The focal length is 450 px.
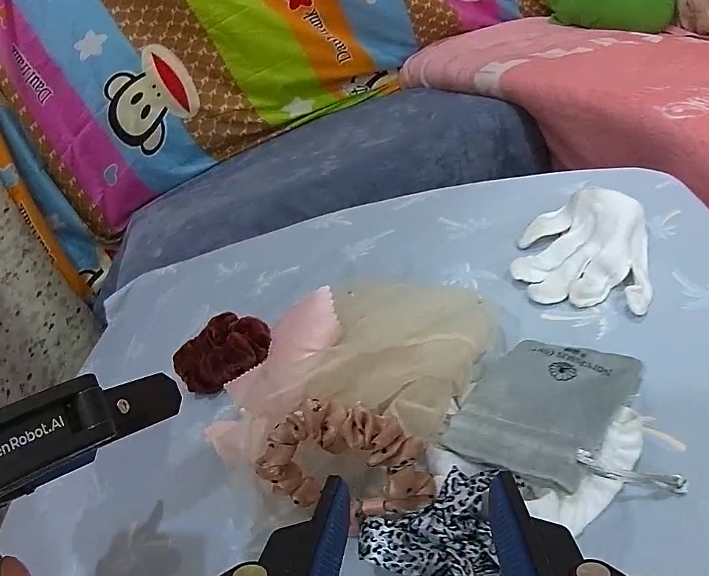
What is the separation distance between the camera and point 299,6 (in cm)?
80.5

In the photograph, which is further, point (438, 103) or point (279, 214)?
point (438, 103)

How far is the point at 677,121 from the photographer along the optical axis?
0.369 metres

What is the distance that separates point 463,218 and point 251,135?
67.8cm

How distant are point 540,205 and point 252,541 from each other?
339 millimetres

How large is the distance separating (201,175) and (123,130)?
0.660 ft

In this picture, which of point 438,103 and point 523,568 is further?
point 438,103

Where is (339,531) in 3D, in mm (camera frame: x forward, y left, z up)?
(97, 5, -57)

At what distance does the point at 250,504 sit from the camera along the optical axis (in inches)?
9.04

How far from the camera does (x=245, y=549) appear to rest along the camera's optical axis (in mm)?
207

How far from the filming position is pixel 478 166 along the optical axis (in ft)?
2.252

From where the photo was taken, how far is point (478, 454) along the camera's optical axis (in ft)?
0.586

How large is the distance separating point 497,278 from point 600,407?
0.146 meters

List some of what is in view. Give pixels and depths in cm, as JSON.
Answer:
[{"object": "white glove", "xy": [591, 249], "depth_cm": 27.2}, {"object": "grey pouch", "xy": [548, 411], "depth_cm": 18.4}, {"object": "pink dotted scrunchie", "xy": [341, 443], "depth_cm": 18.1}, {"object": "leopard-print scrunchie", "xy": [437, 558], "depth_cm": 14.5}, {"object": "striped monkey-print pillow", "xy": [194, 16], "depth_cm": 73.8}]

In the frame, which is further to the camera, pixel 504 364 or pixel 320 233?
pixel 320 233

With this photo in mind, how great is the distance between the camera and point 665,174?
0.370m

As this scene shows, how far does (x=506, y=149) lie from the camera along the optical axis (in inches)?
27.01

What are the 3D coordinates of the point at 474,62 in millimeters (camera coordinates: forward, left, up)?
(765, -204, 435)
